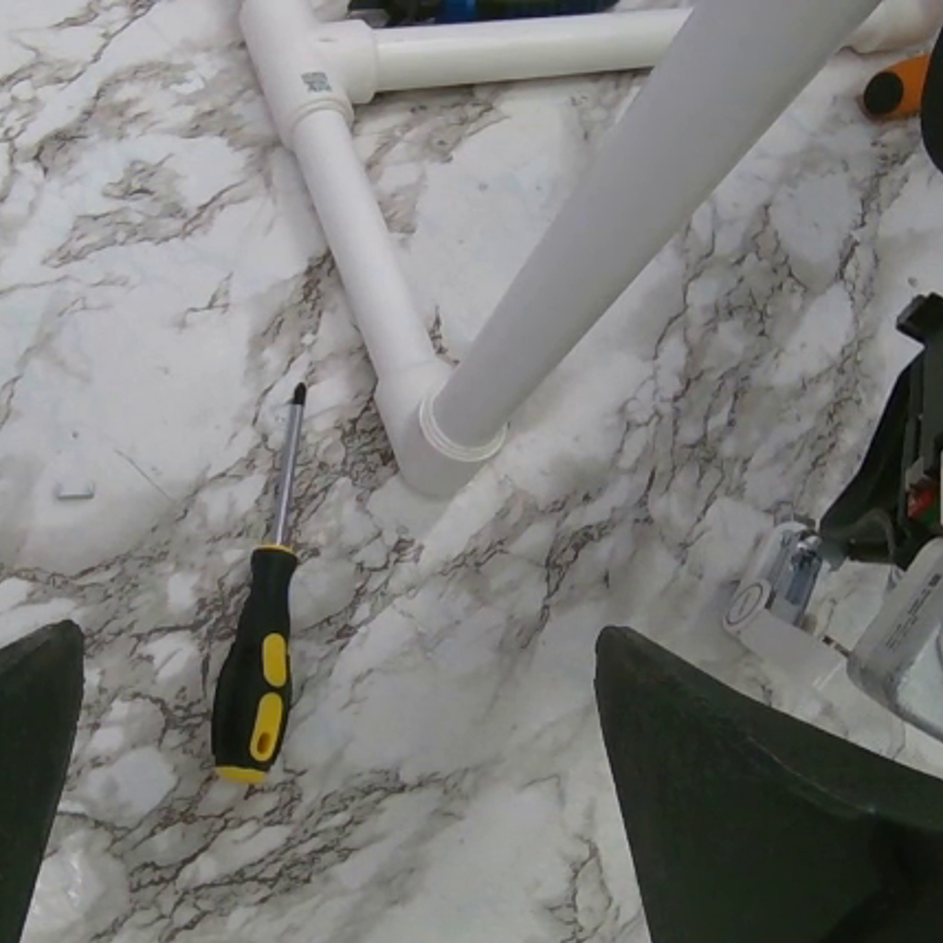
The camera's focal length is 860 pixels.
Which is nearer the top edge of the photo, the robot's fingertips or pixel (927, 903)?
The robot's fingertips
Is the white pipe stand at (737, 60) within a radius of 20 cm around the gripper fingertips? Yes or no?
Yes
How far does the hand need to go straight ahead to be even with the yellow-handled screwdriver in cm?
7.0 cm
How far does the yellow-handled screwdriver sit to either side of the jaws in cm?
Left 3.5 cm
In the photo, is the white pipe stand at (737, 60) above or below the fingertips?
Above
